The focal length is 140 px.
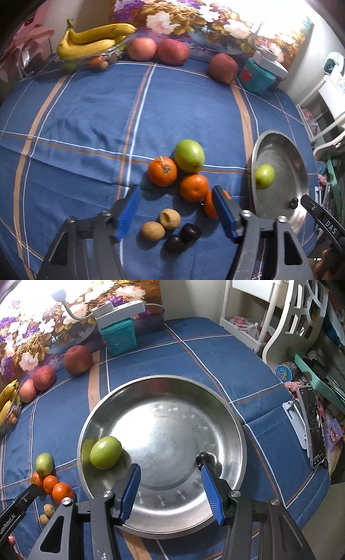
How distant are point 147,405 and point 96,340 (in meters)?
0.284

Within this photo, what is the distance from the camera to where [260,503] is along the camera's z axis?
64 millimetres

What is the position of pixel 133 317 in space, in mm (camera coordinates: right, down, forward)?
(-106, -291, 312)

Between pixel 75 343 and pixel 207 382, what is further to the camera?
pixel 75 343

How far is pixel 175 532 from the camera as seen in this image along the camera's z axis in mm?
120

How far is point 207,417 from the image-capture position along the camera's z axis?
0.718 feet

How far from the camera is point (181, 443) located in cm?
20.5

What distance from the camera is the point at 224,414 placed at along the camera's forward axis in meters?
0.199

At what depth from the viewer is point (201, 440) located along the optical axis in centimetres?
20.7

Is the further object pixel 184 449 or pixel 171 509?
pixel 184 449

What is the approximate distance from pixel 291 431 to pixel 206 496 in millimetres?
216

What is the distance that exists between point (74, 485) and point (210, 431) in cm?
23.4

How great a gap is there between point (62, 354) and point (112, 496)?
0.435 m

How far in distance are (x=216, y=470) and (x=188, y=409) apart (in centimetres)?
10.4

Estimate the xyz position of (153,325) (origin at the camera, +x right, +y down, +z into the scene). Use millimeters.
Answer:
(-55, -284, 351)

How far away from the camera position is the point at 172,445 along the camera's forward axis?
0.673 ft

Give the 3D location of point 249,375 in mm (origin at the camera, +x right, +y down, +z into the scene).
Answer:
(173, -103, 276)

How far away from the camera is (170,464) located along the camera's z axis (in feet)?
0.628

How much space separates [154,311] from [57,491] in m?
0.466

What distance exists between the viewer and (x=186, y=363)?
28.9 cm

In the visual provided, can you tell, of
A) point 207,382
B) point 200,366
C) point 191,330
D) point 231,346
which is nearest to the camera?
point 207,382

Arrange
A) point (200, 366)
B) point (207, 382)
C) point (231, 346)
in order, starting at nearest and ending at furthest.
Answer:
point (207, 382)
point (200, 366)
point (231, 346)
